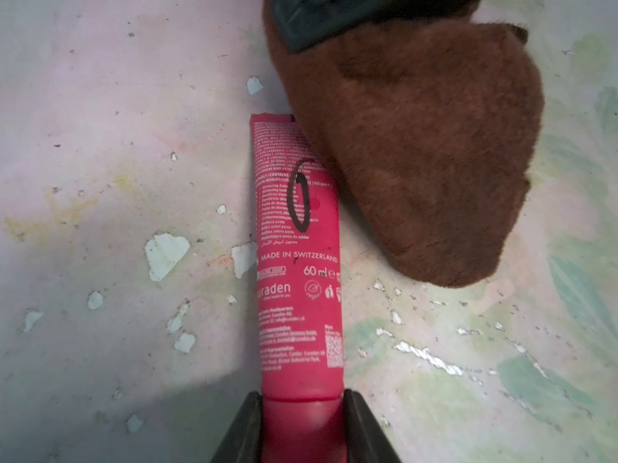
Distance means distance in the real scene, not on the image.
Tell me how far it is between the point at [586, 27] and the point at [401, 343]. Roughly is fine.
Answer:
26 cm
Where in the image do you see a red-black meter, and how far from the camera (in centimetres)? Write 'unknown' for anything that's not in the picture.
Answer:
unknown
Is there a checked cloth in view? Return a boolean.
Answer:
False
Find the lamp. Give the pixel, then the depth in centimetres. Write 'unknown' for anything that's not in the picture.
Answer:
unknown
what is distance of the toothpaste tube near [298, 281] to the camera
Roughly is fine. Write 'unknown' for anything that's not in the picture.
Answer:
10 cm
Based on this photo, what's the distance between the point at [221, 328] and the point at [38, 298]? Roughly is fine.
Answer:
7 cm
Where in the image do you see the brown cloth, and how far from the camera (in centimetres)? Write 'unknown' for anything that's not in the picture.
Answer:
[421, 160], 10 cm
